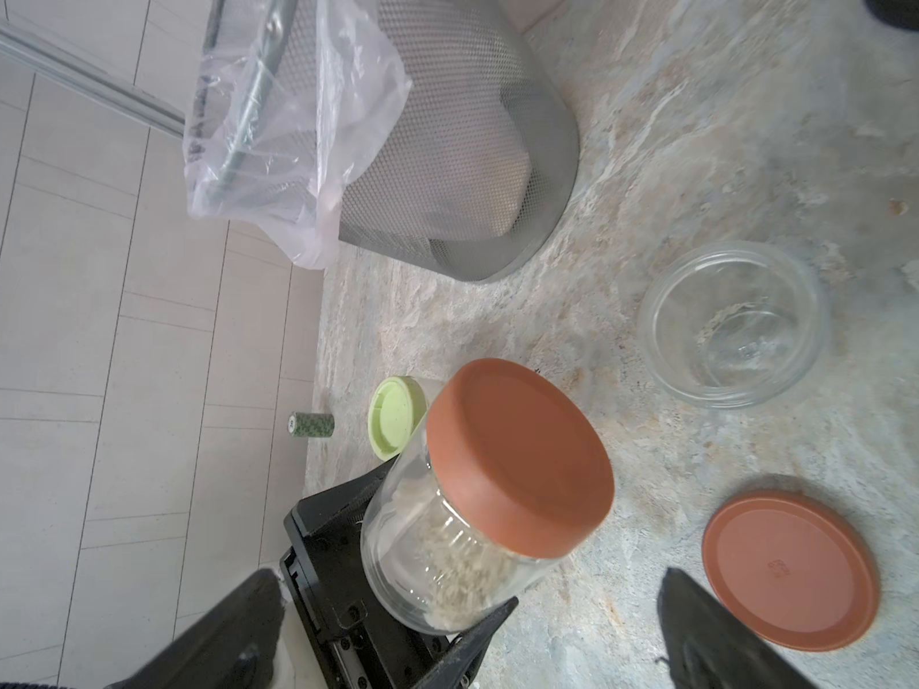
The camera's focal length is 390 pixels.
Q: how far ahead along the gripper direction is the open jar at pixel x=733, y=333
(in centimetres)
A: 19.9 cm
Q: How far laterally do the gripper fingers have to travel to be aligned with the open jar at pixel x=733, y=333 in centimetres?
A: Right by 19.4 cm
